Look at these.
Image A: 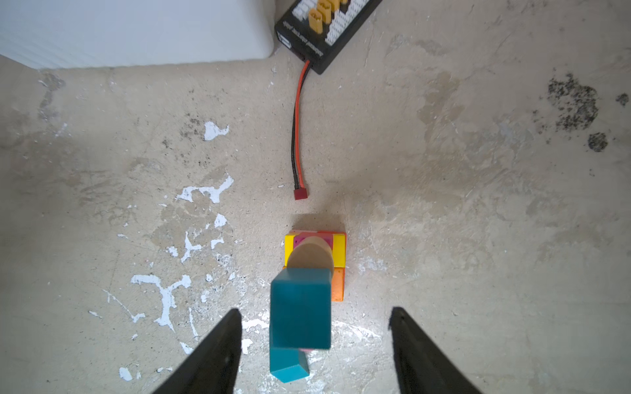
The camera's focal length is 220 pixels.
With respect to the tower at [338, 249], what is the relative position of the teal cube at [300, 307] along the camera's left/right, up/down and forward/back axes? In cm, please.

2.9cm to the left, 0.2cm down, 10.6cm back.

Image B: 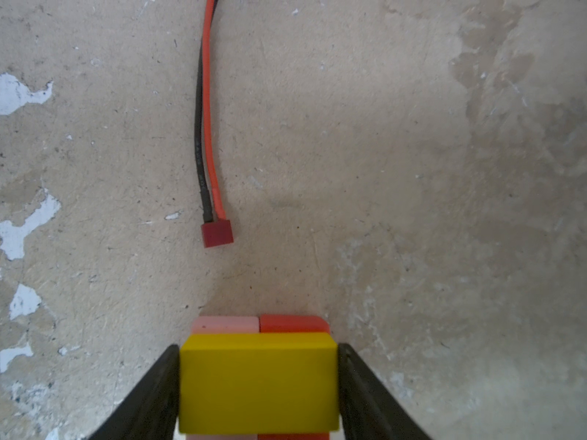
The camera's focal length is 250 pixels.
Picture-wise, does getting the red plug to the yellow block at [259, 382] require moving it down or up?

Down.

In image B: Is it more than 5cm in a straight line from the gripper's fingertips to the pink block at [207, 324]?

No.

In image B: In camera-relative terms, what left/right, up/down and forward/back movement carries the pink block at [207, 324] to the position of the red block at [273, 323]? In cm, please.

2.9cm to the right, 0.0cm up, 0.1cm forward.

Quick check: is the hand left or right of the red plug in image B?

Right.

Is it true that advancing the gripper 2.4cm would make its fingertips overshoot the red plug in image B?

No.

